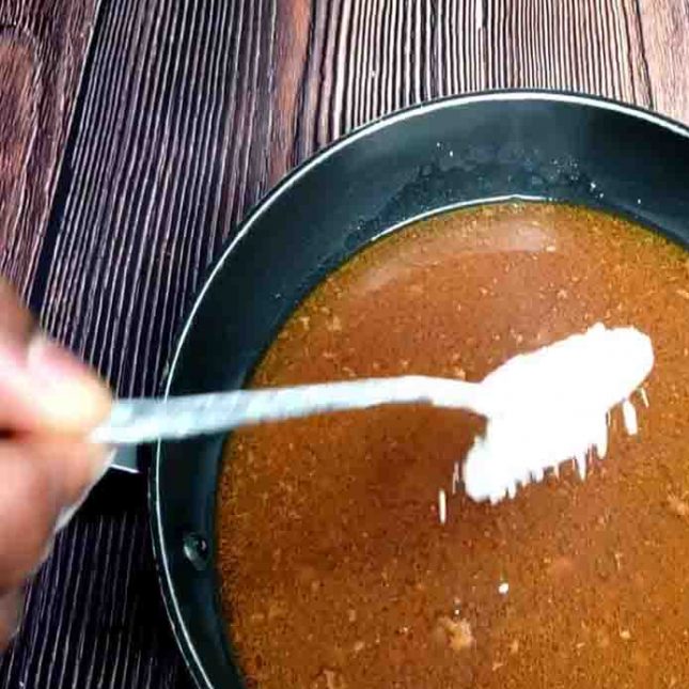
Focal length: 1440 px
Given 30 in, is the spoon handle nearer the camera than that?
Yep
Estimate how far from the lens the frying pan near 593,178 is. [inches] Tell me briefly.
Depth: 20.6 in.
What depth would a depth sensor at the camera report for the sauce in pan near 546,566? [inches] Tell me briefly.
It's about 18.5 in away.
how far is it the frying pan near 593,178 to the spoon handle near 275,406
[inches] Tell me briefly.
My estimate is 6.4 in.
What's the camera depth reading for pixel 585,214? [inches] Tell me briefly.
Depth: 20.9 in.
Estimate the true distance between pixel 518,588 and the sauce in pan near 546,566. [inches] Tell me briefly.
0.5 in or so.
How far away from the viewer does pixel 300,506 sit? [inches] Tell me briefly.
About 18.7 in.
Could you estimate how far pixel 518,588 is from the camera? [inches] Tell me briefly.
Its depth is about 18.3 in.
